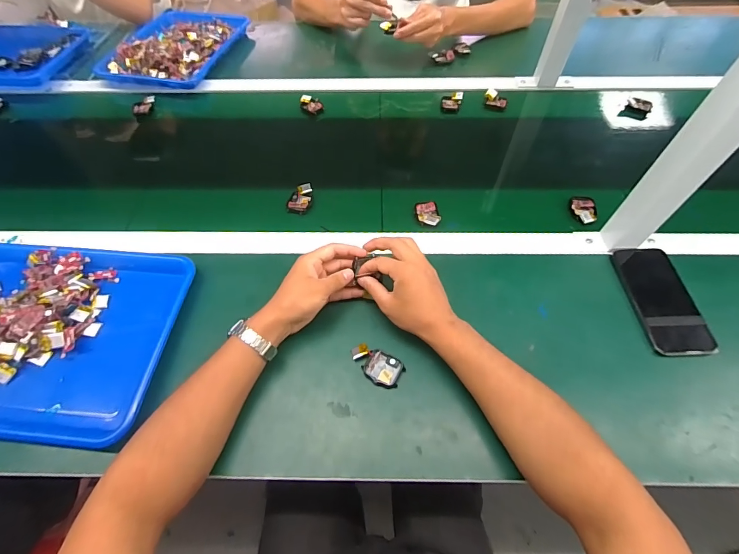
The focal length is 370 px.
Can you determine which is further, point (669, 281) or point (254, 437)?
point (669, 281)

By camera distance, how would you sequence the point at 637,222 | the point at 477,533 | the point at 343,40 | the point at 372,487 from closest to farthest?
1. the point at 637,222
2. the point at 477,533
3. the point at 372,487
4. the point at 343,40

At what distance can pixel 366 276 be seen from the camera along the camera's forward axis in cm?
46.5

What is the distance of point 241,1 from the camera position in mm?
1954

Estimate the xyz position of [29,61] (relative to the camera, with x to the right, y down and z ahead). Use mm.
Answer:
(-734, -466, 789)

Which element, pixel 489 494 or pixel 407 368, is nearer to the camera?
pixel 407 368

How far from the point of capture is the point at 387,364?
1.474 ft

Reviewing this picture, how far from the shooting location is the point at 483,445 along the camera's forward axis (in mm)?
399

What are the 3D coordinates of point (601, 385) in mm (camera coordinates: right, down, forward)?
(286, 133, 449)

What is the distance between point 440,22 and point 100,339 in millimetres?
822

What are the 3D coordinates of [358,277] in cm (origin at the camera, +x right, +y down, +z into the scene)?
(-1.4, 0.0, 47.0)

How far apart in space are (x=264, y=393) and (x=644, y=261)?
0.530 metres

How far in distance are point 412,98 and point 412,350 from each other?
0.707 m

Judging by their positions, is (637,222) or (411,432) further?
(637,222)

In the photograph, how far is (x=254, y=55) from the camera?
881 millimetres

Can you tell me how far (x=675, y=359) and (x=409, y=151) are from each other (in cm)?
94.8

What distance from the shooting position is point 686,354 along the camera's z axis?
1.483ft

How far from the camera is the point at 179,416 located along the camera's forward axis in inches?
14.41

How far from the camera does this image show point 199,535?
3.035 ft

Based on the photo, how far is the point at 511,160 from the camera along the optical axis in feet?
3.052

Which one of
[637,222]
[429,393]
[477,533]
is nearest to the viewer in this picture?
[429,393]

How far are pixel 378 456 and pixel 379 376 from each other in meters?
0.088

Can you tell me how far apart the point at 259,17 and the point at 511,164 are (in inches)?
68.81
